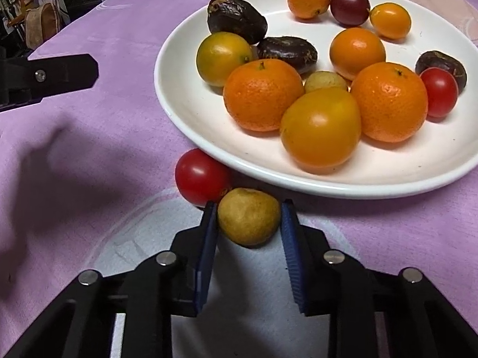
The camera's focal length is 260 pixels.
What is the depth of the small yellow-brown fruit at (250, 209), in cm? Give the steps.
Real size ≈ 2.6 cm
Edge pixels: (241, 246), (255, 189)
Size in pixels = sqrt((255 - 241)^2 + (246 - 189)^2) = 59 px
Depth = focal length * real size / size in pixels = 260 * 2.6 / 59 = 11.5 cm
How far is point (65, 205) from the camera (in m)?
0.142
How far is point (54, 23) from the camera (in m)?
1.259
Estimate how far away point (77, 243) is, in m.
0.124
